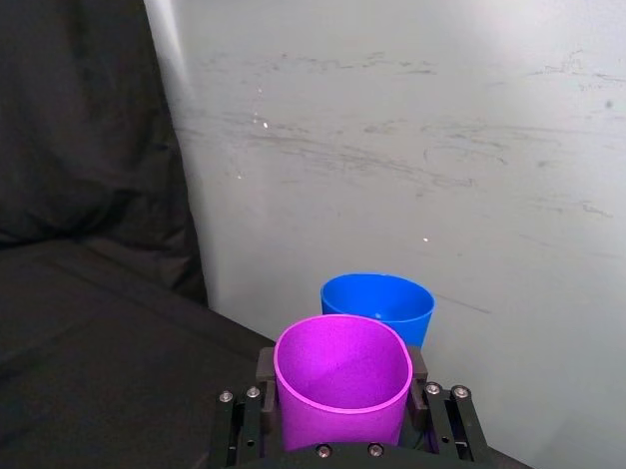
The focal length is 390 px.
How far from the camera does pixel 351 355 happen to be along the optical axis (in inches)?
6.59

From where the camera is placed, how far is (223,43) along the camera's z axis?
70.1 cm

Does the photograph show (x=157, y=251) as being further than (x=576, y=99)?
Yes

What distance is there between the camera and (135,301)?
0.530 meters

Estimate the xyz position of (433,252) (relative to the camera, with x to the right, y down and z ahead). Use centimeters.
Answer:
(18.1, 2.8, 59.0)

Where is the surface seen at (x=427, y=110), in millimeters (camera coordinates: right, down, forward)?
(152, -164, 519)

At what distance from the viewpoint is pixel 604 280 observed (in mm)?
462

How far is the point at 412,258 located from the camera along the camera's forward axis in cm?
61.6

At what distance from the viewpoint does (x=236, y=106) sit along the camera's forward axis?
73.6 centimetres

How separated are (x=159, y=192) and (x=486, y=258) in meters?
0.567

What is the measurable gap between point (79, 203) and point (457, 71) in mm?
623

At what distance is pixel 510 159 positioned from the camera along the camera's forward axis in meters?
0.478

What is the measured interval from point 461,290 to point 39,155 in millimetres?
684

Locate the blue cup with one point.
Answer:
(381, 303)

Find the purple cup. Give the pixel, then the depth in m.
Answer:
(341, 395), 0.172 m

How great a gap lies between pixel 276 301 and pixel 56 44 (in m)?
0.607

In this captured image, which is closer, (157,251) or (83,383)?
(83,383)

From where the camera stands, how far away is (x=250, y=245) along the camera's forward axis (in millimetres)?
864

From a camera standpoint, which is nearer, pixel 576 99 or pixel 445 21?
pixel 576 99
